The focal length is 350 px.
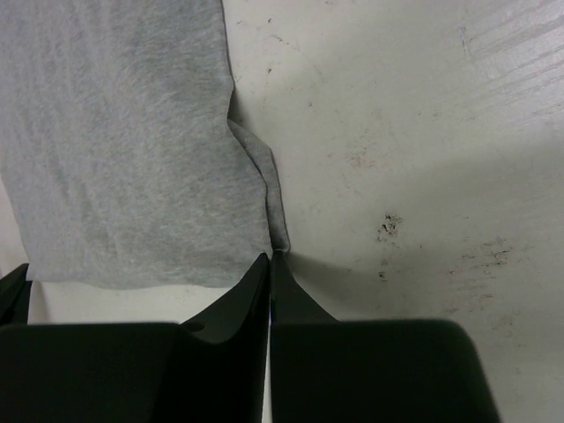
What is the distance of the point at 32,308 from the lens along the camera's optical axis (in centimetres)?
47.7

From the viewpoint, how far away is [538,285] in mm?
91

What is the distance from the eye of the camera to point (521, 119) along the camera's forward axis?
8.7cm

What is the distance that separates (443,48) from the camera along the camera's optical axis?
0.095 metres

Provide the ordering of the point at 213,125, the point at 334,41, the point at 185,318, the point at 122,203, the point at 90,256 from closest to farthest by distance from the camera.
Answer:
1. the point at 334,41
2. the point at 213,125
3. the point at 185,318
4. the point at 122,203
5. the point at 90,256

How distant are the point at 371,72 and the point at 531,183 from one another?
2.19 inches

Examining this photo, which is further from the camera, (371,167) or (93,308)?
(93,308)

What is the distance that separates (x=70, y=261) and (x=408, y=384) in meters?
0.359

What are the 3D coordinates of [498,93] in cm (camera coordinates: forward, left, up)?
(8.9, -5.6, 3.1)

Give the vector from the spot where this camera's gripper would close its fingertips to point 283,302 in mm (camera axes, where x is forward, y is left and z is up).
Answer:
(-58, -5, -4)

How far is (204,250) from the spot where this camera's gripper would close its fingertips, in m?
0.049

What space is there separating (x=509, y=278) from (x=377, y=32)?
3.21 inches

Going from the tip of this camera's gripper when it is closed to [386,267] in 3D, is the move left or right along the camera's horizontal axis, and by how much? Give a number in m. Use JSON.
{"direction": "right", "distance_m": 0.040}

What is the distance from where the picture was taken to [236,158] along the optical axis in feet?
0.501

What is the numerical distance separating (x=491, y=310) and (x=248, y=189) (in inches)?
3.93

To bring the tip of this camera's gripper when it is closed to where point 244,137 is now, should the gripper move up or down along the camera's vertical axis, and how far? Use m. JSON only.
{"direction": "up", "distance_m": 0.052}

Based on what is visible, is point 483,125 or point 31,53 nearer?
point 483,125

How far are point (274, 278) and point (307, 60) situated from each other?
0.252 feet

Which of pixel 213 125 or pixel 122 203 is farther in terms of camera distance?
pixel 122 203

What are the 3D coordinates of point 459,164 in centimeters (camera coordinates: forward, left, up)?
(9.8, -5.0, 1.4)

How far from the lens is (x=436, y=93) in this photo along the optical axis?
9.8cm

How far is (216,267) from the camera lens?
179 mm

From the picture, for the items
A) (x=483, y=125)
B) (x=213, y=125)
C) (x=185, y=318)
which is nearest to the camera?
(x=483, y=125)

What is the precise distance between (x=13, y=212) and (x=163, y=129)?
38.7 cm

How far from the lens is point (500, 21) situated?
86 mm

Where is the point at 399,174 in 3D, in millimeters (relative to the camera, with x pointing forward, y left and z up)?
(109, -37, 13)

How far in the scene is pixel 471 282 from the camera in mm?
102
